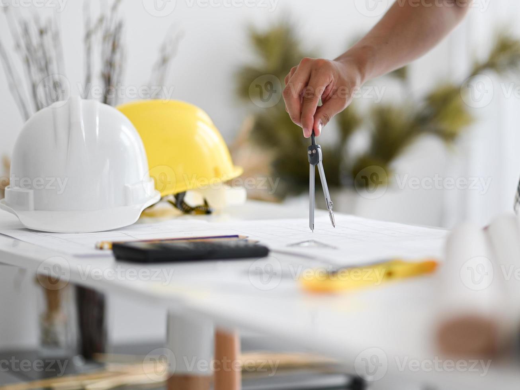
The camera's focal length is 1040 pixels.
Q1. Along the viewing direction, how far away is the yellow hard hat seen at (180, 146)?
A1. approximately 5 feet

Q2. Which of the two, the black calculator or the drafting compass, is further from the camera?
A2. the drafting compass

